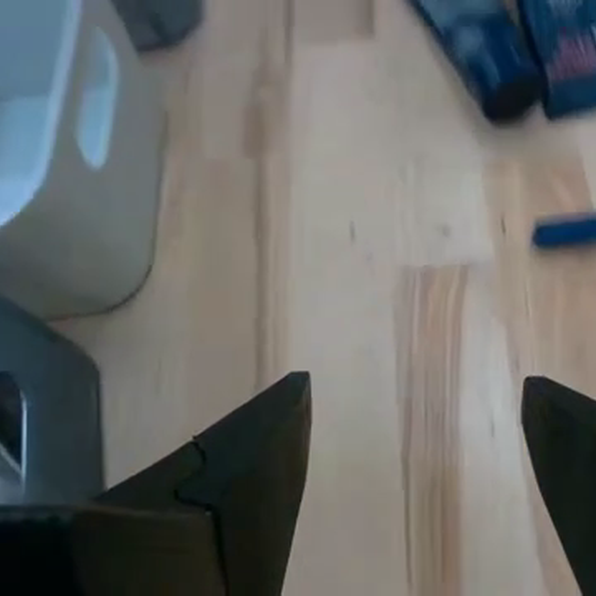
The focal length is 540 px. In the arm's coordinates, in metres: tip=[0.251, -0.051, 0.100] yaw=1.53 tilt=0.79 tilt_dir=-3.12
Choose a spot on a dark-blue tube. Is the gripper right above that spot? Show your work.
Dark-blue tube: at (472, 27)
Where the gripper would land: (413, 467)
Gap right in the picture ≈ 0.032 m
Gap up in the picture ≈ 0.181 m
Picture right, in the arm's axes = (cos(yaw), sin(yaw)) = (cos(1.53), sin(1.53)) = (0.041, 0.999)
Picture up, in the arm's axes = (-sin(yaw), cos(yaw)) = (-0.999, 0.041)
Move = gap right × picture right + gap up × picture up = 0.032 × (0.041, 0.999) + 0.181 × (-0.999, 0.041) = (-0.180, 0.039) m
Goal = tip + move = (0.251, -0.051) + (-0.180, 0.039) = (0.071, -0.012) m
Distance to move = √((-0.180)² + 0.039²) = 0.184 m
Lined up (within 0.02 m)? 0.184 ≥ 0.02, so no
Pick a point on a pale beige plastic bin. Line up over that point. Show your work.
Pale beige plastic bin: at (2, 118)
Where the gripper would land: (413, 467)
Gap right in the picture ≈ -0.207 m
Gap up in the picture ≈ 0.175 m
Picture right, in the arm's axes = (cos(yaw), sin(yaw)) = (cos(1.53), sin(1.53)) = (0.041, 0.999)
Picture up, in the arm's axes = (-sin(yaw), cos(yaw)) = (-0.999, 0.041)
Move = gap right × picture right + gap up × picture up = -0.207 × (0.041, 0.999) + 0.175 × (-0.999, 0.041) = (-0.183, -0.200) m
Goal = tip + move = (0.251, -0.051) + (-0.183, -0.200) = (0.068, -0.251) m
Distance to move = √((-0.183)² + (-0.200)²) = 0.271 m
Lined up before moving (within 0.02 m)? 0.271 ≥ 0.02, so no
